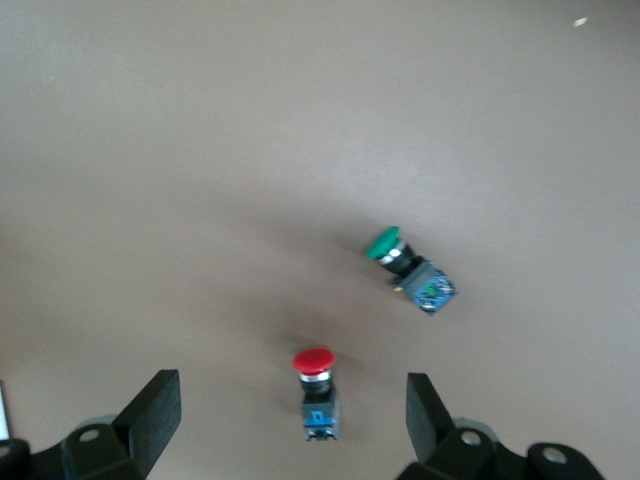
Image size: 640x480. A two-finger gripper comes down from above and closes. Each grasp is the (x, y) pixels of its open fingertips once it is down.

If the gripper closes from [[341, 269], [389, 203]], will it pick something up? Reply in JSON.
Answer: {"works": false, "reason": "slips"}

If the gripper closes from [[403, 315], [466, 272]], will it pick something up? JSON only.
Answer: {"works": true}

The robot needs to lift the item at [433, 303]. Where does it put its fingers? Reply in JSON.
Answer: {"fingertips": [[384, 292], [432, 246]]}

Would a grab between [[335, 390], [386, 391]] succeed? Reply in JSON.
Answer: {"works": false, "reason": "finger_hits_object"}

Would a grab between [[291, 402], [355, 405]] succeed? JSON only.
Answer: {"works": true}

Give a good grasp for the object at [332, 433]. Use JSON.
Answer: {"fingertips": [[295, 390], [347, 388]]}

